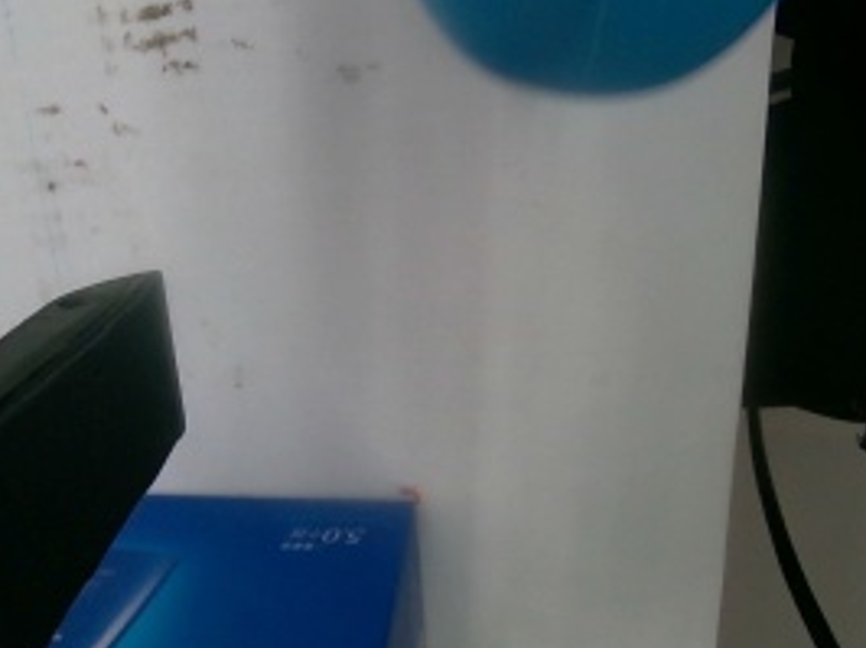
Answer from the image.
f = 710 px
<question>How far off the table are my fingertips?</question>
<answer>The tool tip's height over the table is 0.175 m.</answer>
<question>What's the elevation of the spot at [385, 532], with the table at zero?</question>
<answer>Relative to the table, the height of the spot at [385, 532] is 0.025 m.</answer>
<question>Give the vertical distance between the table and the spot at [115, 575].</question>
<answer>The spot at [115, 575] is 0.057 m above the table.</answer>
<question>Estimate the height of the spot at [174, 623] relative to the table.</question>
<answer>The spot at [174, 623] is 0.080 m above the table.</answer>
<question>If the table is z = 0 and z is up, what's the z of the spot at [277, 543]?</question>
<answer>Relative to the table, the height of the spot at [277, 543] is 0.034 m.</answer>
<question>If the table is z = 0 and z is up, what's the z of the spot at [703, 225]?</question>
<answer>Relative to the table, the height of the spot at [703, 225] is 0.000 m.</answer>
